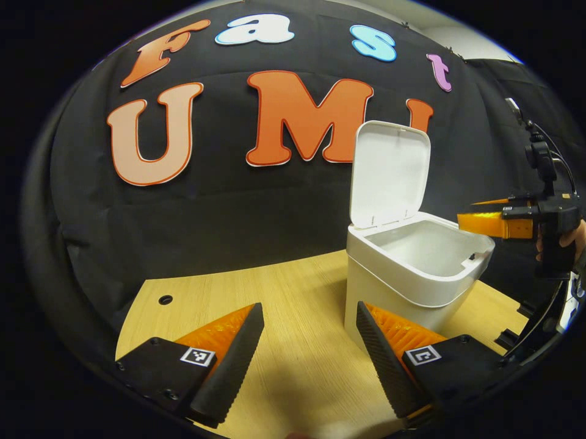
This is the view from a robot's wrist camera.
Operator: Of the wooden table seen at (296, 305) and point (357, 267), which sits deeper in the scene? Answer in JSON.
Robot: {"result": "wooden table seen at (296, 305)"}
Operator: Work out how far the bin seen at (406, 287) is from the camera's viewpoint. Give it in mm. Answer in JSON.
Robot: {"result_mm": 190}
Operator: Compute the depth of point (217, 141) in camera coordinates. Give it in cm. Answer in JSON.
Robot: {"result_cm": 42.6}
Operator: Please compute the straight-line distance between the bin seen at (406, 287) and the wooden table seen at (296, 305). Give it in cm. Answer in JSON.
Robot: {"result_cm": 38.4}
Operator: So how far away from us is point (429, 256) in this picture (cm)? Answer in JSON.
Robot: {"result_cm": 33.9}
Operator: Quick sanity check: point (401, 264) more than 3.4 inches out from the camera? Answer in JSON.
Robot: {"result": true}
